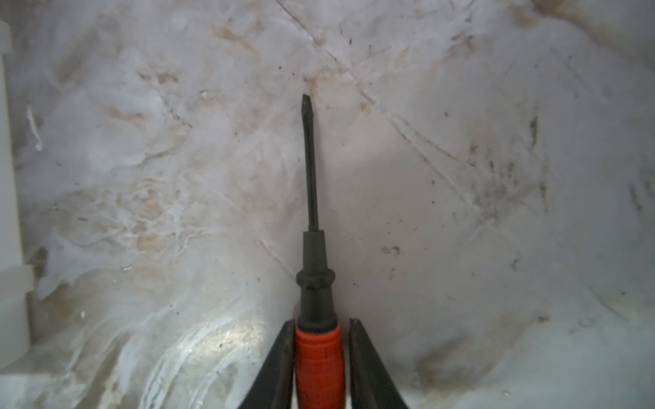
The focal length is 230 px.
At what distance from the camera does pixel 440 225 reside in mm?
94

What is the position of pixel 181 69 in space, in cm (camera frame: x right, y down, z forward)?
(-5.9, -5.2, 9.5)

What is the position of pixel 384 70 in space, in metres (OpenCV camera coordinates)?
(0.025, -0.051, 0.093)

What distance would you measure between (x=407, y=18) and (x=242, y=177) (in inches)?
3.54

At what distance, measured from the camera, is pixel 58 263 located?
0.323 ft

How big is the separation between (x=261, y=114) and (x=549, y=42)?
118mm

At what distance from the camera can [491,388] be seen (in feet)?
0.317

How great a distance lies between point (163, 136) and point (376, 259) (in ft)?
0.330

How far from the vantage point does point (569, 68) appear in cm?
9.1

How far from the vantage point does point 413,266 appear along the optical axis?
0.095 meters

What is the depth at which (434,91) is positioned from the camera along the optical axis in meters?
0.093

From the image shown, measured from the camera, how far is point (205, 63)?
3.71 inches

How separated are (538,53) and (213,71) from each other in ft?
0.430

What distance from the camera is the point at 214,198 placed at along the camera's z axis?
96 millimetres

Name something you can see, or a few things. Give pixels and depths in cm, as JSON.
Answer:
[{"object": "screwdriver", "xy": [314, 279], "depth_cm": 8.6}, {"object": "table", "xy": [142, 177], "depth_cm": 9.7}]
